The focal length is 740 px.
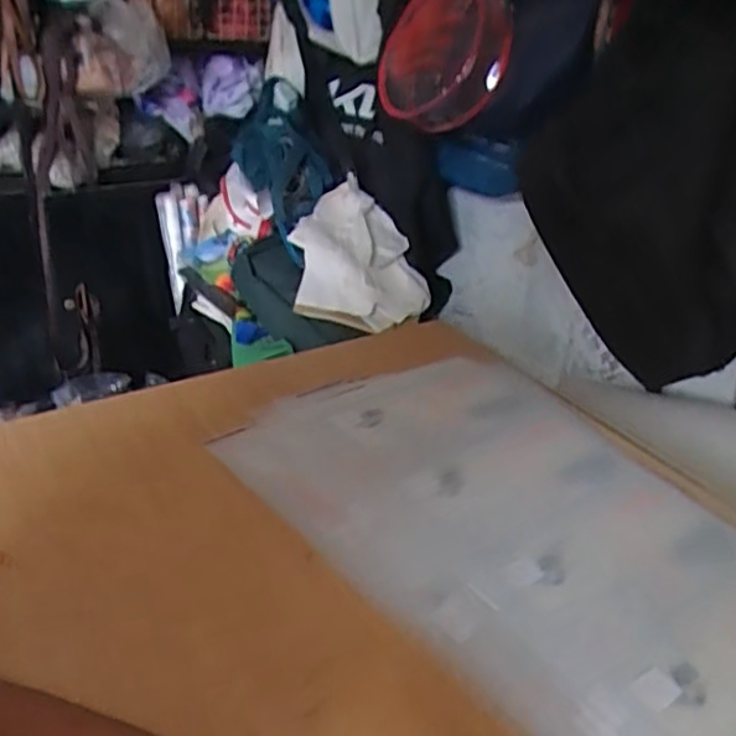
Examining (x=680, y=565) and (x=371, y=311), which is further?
(x=371, y=311)

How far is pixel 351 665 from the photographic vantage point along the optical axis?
0.447 m

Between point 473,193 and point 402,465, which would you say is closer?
point 402,465

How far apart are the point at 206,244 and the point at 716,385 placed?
3.673 ft

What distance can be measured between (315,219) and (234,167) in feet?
1.295

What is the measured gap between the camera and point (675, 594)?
0.512m

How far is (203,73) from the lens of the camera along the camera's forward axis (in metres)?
1.704

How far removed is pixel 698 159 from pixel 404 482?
450 mm

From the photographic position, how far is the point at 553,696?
1.429 feet

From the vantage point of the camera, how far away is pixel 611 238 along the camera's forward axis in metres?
0.869

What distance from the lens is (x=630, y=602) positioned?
0.499m

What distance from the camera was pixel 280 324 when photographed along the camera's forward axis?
1397 mm

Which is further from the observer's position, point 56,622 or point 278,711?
point 56,622

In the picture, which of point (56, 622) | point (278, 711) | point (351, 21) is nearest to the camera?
point (278, 711)

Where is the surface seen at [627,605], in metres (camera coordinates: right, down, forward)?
(0.174, 0.159, 0.497)

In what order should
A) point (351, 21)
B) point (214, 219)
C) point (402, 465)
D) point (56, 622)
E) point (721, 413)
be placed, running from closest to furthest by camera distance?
point (56, 622) → point (402, 465) → point (721, 413) → point (351, 21) → point (214, 219)

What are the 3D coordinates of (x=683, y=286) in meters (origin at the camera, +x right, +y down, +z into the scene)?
(0.363, -0.093, 0.853)

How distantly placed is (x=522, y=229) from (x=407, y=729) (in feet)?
3.064

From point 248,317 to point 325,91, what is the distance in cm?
50.4

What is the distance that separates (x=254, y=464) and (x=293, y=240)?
813mm

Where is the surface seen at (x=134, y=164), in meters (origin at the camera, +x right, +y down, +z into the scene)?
(-0.527, -0.460, 1.673)

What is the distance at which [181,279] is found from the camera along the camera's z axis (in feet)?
5.277

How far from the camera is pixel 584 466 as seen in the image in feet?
2.100
